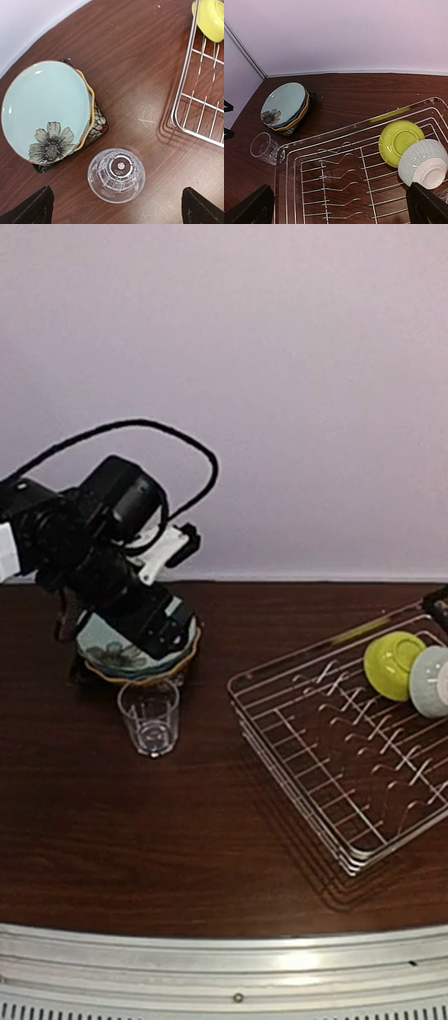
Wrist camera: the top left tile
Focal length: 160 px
<question>How far would my fingertips travel in a straight line to get to the black floral square plate seen at (97, 126), in centimetres? Format: JSON</question>
<answer>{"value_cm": 21.0}</answer>
<question>Straight-line distance, gripper fingertips to the round pale teal plate seen at (44, 112), in centimetres? Format: JSON</question>
<answer>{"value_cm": 23.6}</answer>
